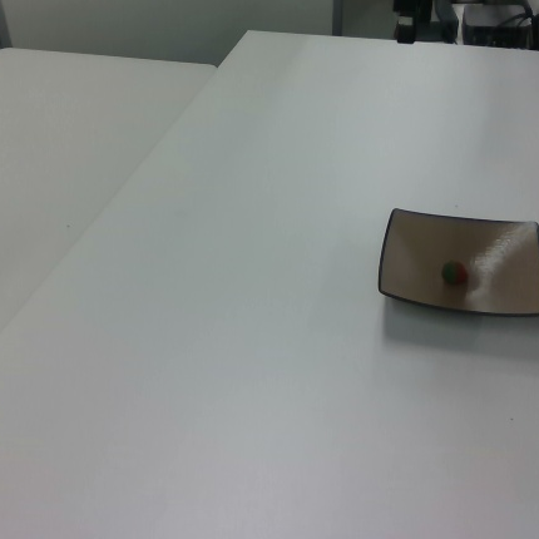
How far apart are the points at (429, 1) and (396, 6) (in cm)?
12.1
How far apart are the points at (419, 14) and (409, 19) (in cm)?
10.3
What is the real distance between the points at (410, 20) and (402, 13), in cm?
2.1
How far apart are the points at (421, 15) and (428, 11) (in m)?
0.010
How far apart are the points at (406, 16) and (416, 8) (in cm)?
1.5
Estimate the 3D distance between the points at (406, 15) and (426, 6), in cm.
10.3
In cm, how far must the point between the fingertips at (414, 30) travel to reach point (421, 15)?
4.4
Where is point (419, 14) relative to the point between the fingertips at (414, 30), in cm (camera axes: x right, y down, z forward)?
1.5, -3.0, 2.9
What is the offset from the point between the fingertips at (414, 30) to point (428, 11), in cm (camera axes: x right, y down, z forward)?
2.5, -3.1, 2.2
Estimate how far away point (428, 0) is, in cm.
102.2
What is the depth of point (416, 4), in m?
0.937
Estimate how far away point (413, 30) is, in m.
0.959
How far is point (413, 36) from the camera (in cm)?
96.3
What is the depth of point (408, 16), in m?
0.945
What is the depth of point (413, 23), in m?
0.954
